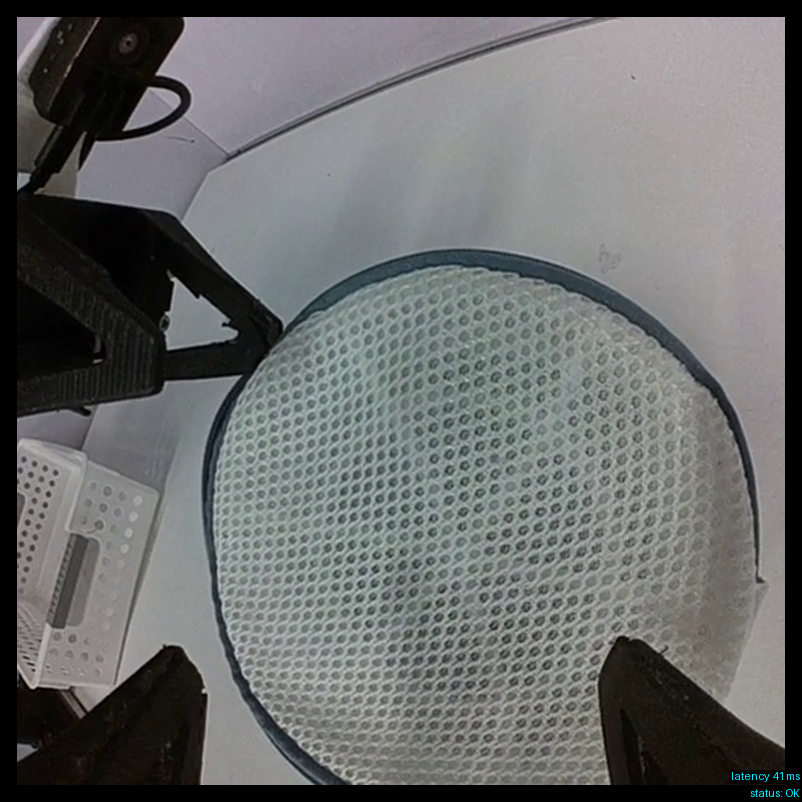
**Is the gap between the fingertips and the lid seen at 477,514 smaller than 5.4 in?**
yep

